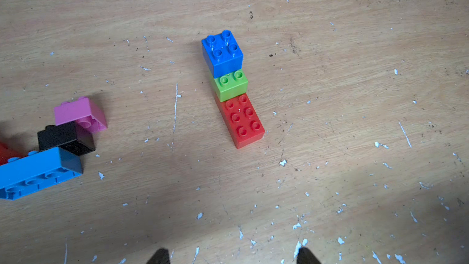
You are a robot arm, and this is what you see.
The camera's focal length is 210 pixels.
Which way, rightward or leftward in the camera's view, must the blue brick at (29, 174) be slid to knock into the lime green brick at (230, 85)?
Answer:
rightward
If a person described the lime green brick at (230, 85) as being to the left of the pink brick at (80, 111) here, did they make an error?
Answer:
yes
